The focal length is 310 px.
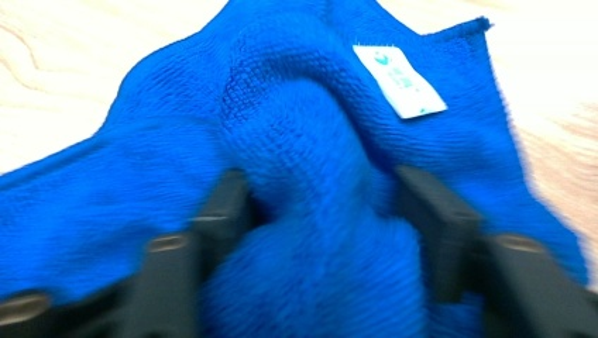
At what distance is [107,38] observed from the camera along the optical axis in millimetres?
155

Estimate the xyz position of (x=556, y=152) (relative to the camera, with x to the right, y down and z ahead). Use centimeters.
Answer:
(10.5, -0.6, 12.4)

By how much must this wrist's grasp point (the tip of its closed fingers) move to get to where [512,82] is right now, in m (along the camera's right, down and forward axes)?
(0.091, -0.047, 0.029)

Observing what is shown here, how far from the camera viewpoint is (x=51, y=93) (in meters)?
0.138

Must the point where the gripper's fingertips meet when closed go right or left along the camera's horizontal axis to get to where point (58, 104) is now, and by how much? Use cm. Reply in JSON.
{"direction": "left", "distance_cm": 11.5}

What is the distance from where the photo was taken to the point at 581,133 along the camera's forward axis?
0.128 metres

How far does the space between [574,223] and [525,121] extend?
45 mm

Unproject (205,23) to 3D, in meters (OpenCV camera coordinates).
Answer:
(-0.049, -0.077, 0.161)

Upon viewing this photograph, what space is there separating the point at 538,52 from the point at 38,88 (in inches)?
9.41

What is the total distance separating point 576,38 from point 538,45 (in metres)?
0.021

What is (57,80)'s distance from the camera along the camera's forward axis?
0.465 feet

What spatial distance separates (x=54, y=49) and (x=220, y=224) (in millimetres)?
150

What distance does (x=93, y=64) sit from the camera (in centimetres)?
14.7

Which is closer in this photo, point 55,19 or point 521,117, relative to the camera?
point 521,117

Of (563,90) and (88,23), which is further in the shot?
(88,23)

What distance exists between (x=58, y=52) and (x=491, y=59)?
21.0cm

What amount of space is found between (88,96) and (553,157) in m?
0.200

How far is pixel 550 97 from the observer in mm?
137

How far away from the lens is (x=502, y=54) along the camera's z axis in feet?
0.492

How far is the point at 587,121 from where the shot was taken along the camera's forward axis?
13.1cm

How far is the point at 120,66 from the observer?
0.478 feet

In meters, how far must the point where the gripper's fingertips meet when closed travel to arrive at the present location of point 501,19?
0.141

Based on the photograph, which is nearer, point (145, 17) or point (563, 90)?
point (563, 90)

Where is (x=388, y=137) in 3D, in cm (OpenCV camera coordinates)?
(2.8, -1.0, 9.5)
